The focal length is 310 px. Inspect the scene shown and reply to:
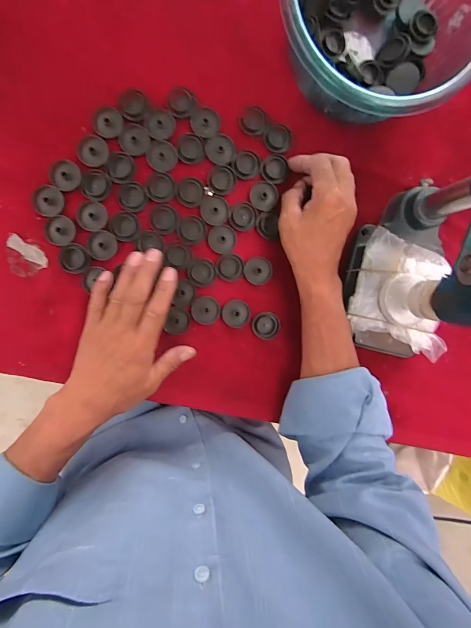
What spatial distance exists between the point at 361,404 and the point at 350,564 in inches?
5.50

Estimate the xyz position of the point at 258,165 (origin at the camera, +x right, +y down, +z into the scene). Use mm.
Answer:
(26, -174, 367)

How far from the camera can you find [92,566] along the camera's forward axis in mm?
222

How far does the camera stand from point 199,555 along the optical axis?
24.2 cm

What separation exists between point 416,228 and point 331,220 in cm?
12.1

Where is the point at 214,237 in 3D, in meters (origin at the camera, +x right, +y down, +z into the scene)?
(-0.024, -0.090, 0.368)

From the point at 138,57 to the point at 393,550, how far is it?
1.774ft

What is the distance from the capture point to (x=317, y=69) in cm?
29.1

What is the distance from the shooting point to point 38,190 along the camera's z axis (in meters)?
0.347

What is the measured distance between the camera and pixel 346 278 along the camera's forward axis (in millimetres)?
385

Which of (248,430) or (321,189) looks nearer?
(321,189)

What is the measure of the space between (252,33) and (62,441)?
474 millimetres

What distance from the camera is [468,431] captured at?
417 millimetres

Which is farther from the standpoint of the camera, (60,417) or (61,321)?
(61,321)

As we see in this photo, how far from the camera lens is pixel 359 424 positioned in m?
0.329

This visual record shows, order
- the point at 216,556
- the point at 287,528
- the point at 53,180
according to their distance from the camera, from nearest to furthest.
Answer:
1. the point at 216,556
2. the point at 287,528
3. the point at 53,180

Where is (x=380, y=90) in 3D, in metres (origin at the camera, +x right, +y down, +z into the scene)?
(0.170, -0.261, 0.367)

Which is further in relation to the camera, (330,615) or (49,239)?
(49,239)

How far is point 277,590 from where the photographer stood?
222mm

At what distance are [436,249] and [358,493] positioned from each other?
28.4cm

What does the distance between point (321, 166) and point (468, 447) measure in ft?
1.336

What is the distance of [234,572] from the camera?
0.757 ft

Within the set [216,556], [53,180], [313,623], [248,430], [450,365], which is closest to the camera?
[313,623]
